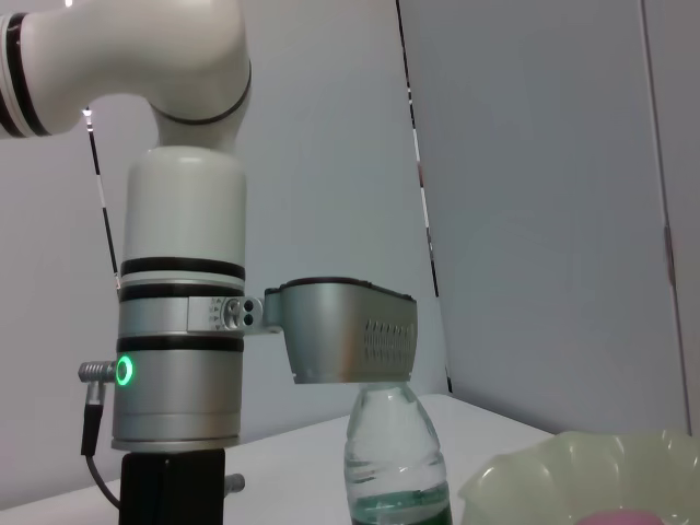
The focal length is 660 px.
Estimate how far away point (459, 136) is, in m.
0.788
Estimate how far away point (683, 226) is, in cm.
52.2
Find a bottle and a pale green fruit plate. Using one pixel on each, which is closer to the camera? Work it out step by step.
Bottle: pixel (395, 462), depth ≈ 36.8 cm
Pale green fruit plate: pixel (576, 475), depth ≈ 51.1 cm
Depths: 36.8 < 51.1
Closer to the camera: bottle
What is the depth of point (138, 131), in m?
0.766
